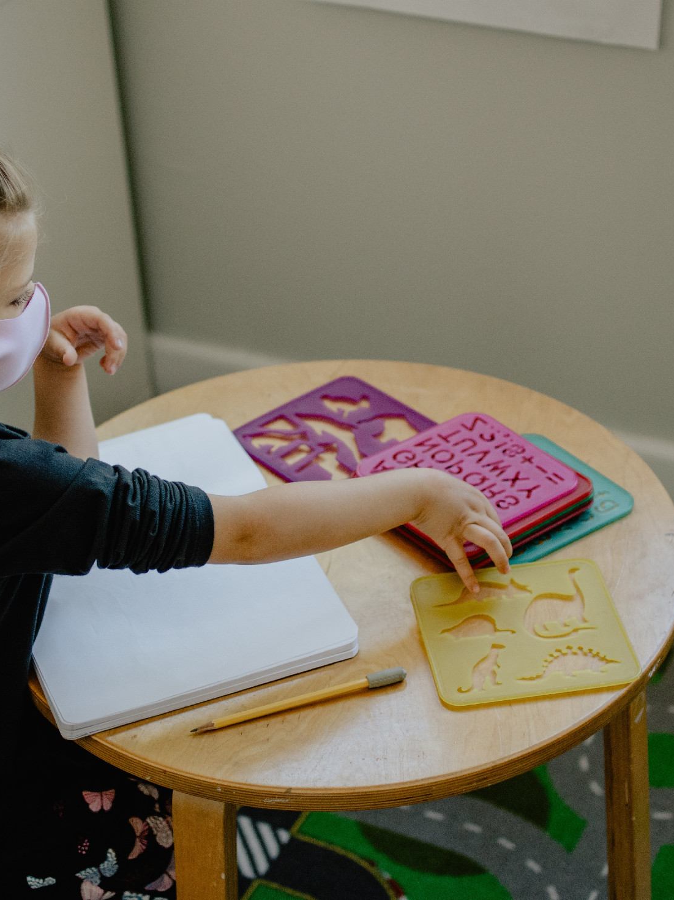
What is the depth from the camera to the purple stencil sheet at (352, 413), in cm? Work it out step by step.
Opposite edges: (233, 431), (436, 423)
Physical size across the line of sight ≈ 20.9 cm
Apparent size = sqrt((436 - 233)^2 + (431 - 423)^2) = 203 px
Focal length ≈ 1150 px
Distance = focal length * physical size / apparent size = 1150 * 20.9 / 203 = 118.4 cm
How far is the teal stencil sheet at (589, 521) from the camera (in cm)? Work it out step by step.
Opposite edges: (528, 433), (528, 563)
Physical size across the line of sight ≈ 11.9 cm
Apparent size = 563 - 433 = 130 px
Distance = focal length * physical size / apparent size = 1150 * 11.9 / 130 = 105.3 cm
